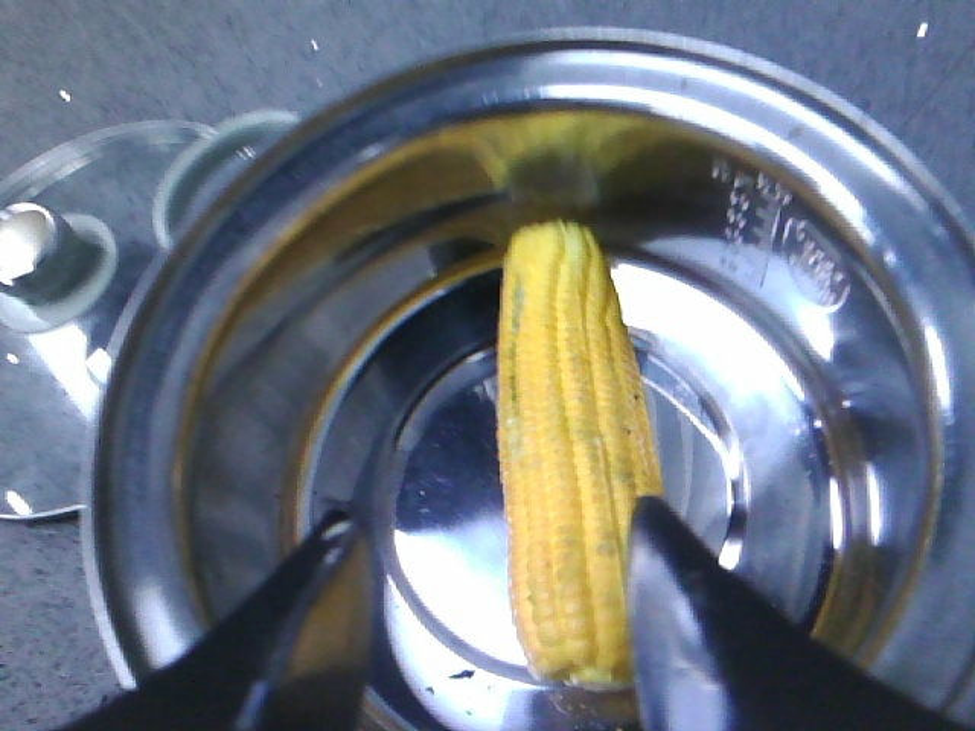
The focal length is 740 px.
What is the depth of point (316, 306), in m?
0.251
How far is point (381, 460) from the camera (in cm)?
28.2
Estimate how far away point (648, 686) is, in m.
0.102
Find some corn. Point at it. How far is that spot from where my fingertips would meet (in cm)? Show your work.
Where the fingertips would meet: at (497, 552), depth ≈ 11.7 cm
Corn: at (576, 456), depth ≈ 20.7 cm
Ahead = object depth − fingertip depth = 20.7 − 11.7 = 9.0 cm
Right of the fingertips ≈ 2.2 cm
Down from the fingertips ≈ -0.2 cm
Total distance = √(ahead² + right² + down²) = √(9.0² + 2.2² + (-0.2)²) = 9.3 cm
